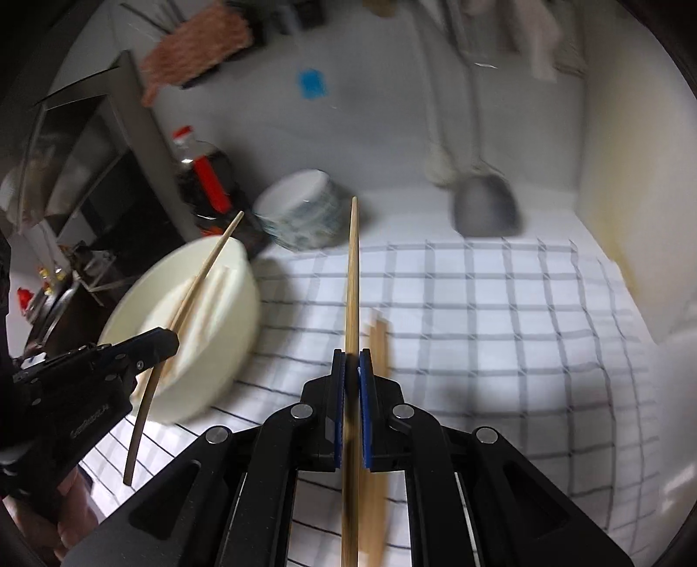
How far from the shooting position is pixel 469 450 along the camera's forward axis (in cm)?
6.3

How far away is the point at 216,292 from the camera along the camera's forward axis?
1.181 ft

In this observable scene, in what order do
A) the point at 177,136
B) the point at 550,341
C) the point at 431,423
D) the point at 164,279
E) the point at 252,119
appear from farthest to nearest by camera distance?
1. the point at 164,279
2. the point at 252,119
3. the point at 177,136
4. the point at 550,341
5. the point at 431,423

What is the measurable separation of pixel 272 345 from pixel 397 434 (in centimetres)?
24.8

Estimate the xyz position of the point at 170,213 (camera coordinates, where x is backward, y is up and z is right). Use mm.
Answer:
(-417, 162, -347)

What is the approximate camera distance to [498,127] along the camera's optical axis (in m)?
0.28

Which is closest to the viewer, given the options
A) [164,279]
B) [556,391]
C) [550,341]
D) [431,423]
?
[431,423]

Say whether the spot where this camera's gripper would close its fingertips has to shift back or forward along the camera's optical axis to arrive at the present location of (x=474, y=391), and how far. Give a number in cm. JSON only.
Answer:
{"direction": "forward", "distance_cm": 7.5}

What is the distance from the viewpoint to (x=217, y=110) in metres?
0.33

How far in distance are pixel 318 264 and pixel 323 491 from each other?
26.7 cm

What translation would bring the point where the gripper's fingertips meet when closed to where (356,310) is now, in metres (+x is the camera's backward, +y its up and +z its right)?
(-0.015, 0.030, 0.002)

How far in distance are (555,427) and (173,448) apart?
0.39 m

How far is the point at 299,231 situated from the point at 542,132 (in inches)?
15.52

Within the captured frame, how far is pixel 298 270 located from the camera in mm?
359

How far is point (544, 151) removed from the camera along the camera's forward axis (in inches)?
11.15

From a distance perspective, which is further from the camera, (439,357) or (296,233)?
(296,233)

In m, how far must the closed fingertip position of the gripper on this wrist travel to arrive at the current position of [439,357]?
0.14

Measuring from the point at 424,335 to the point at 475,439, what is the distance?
19.9 centimetres

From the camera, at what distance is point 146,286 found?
37.0 cm

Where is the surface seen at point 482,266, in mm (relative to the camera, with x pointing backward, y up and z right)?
(-280, 35, 151)

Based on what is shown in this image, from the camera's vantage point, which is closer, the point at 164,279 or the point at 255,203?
the point at 164,279

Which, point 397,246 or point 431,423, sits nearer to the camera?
point 431,423

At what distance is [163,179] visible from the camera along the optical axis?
1.270 feet

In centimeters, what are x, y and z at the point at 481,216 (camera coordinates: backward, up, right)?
(-29.8, 10.1, 16.5)

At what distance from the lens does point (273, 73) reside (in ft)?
0.93

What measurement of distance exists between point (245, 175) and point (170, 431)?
1.391 feet

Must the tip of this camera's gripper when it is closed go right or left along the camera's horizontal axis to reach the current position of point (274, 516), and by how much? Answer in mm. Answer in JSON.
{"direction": "left", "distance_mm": 16}
